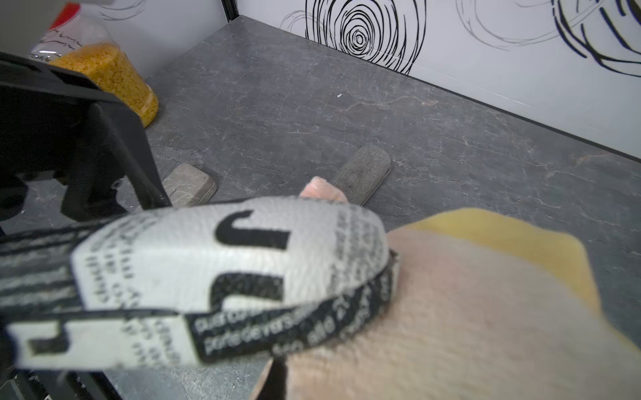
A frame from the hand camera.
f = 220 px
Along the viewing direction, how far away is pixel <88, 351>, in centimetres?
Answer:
5.3 cm
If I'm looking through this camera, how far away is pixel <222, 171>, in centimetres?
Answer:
41.3 cm
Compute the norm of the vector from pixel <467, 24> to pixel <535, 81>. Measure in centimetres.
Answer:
16.3 cm
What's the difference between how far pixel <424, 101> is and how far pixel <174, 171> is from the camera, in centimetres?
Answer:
10.1 cm
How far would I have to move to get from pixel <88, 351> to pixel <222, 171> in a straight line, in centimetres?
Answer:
38.7 cm
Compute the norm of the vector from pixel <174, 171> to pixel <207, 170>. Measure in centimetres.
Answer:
5.5 cm
